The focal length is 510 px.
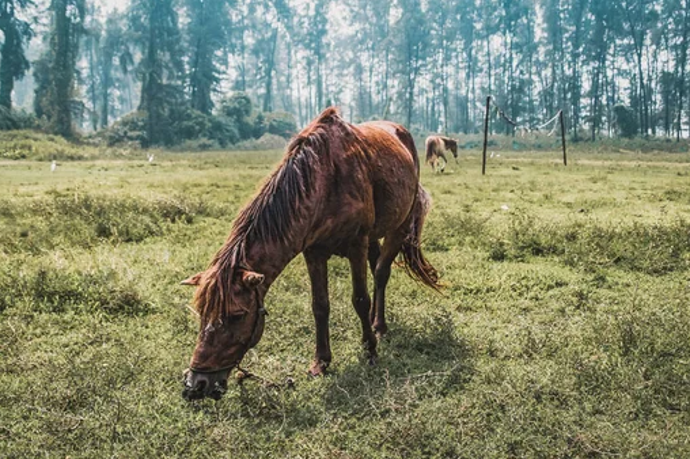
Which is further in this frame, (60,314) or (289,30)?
(289,30)

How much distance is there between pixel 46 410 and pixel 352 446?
6.85ft

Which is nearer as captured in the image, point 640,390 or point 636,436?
point 636,436

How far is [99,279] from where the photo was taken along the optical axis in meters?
5.85

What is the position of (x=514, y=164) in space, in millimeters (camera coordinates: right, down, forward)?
(8241, -3152, 25413)

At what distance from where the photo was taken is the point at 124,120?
45926 mm

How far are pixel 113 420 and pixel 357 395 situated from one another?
1.70 meters

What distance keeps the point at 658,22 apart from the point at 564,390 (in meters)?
56.0

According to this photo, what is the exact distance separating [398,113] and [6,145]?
5415 centimetres

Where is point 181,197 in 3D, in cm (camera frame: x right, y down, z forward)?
(-360, -70, 1105)

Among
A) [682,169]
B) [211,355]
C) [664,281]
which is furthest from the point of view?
[682,169]

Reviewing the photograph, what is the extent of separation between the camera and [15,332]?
4741 mm

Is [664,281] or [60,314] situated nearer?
[60,314]

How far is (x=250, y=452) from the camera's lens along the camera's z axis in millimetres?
3061

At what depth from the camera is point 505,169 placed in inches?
913

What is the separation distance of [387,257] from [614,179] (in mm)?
14737

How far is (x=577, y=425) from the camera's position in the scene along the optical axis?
134 inches

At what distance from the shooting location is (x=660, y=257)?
7.25 metres

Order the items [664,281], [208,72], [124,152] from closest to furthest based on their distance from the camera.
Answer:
[664,281] < [124,152] < [208,72]

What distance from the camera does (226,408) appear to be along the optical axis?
353 centimetres

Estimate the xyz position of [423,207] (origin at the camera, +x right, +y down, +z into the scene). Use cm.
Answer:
(92, -27, 611)

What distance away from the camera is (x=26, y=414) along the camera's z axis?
133 inches

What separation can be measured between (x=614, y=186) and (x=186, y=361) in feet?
47.8
